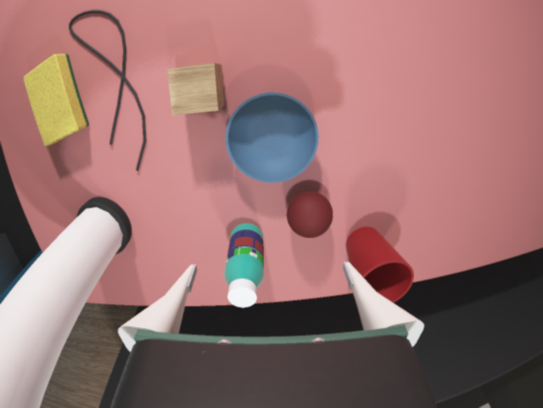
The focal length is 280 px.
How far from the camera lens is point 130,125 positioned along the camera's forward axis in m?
0.307

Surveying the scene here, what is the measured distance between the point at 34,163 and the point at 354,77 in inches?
18.50

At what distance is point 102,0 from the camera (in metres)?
0.232

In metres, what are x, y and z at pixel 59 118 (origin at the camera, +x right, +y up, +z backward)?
(-0.264, 0.106, -0.267)

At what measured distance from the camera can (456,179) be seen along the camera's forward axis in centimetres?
35.0

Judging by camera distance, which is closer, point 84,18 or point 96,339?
point 84,18

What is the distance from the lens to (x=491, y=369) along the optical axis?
425mm

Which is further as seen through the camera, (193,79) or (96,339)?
(96,339)

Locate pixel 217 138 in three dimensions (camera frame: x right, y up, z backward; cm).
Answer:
(-6.4, 7.7, -32.0)

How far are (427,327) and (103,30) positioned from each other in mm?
869

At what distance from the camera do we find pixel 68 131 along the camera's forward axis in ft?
0.902

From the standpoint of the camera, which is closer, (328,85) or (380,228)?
(328,85)

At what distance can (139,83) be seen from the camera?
0.285 m

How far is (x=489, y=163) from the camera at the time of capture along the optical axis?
1.112 feet

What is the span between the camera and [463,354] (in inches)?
19.19

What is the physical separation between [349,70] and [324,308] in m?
0.609

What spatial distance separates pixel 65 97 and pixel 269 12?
0.259 meters
